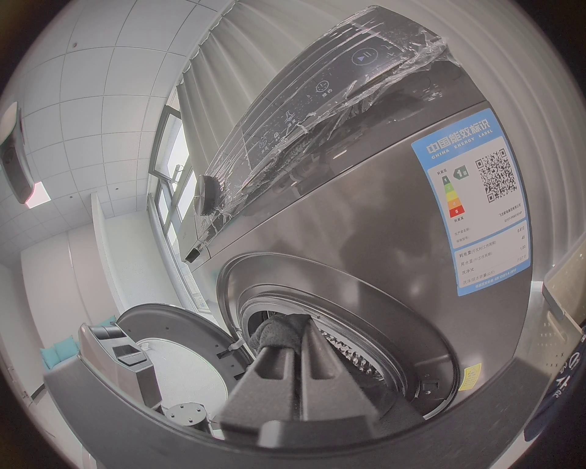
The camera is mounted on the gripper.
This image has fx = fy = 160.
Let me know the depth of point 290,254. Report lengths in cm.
~16.0 cm
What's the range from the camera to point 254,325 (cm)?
~30.8 cm
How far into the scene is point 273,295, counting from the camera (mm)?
~209 mm
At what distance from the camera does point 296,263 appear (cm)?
~16.5 cm
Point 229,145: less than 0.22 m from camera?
Yes
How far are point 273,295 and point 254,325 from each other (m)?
~0.161 m
